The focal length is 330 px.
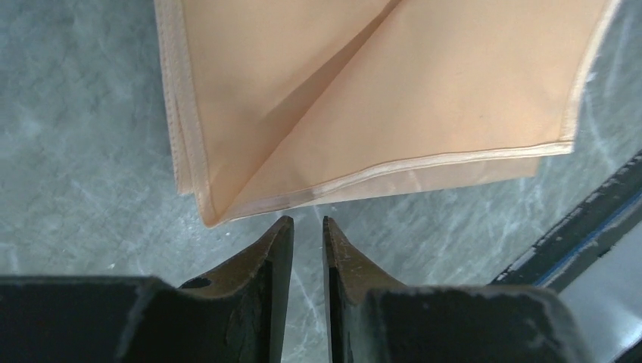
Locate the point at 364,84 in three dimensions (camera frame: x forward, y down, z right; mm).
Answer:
(172, -52, 23)

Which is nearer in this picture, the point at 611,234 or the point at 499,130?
the point at 499,130

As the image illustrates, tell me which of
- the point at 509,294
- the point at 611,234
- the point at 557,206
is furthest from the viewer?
the point at 611,234

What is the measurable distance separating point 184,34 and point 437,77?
13.5 centimetres

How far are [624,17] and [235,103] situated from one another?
0.277 m

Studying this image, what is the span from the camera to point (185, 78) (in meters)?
0.141

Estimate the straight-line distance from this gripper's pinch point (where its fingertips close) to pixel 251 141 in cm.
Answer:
5.1

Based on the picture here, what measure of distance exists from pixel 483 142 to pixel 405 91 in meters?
0.075

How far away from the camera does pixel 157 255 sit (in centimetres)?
17.4

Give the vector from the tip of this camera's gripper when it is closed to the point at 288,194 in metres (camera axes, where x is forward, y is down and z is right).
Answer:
(0.019, -0.012, -0.010)

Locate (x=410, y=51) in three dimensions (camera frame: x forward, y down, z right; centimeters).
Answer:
(17.5, -7.1, 4.9)

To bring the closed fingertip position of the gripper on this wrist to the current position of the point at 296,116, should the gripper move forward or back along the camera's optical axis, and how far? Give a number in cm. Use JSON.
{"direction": "forward", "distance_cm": 1.9}

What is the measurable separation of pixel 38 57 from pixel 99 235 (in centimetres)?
8.2

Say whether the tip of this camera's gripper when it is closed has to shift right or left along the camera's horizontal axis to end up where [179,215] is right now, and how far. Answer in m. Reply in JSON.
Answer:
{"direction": "left", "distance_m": 0.067}

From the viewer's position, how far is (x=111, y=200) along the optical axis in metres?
0.152

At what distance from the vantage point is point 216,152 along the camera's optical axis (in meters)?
0.161

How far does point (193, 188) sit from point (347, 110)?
0.293ft

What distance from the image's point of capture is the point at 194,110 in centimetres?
14.9

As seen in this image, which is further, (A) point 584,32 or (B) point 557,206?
(B) point 557,206

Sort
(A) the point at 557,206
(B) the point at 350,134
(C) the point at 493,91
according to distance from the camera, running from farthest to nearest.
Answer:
(A) the point at 557,206
(C) the point at 493,91
(B) the point at 350,134

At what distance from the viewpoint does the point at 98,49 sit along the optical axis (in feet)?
0.413

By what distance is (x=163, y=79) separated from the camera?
0.138 meters

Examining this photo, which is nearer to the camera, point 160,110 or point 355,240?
point 160,110

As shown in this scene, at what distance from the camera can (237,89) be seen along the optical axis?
15.2 centimetres

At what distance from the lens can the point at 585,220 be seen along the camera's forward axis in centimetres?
33.7

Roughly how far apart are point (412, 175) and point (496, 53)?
0.089 metres

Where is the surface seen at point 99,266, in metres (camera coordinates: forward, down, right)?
(0.164, 0.042, -0.112)
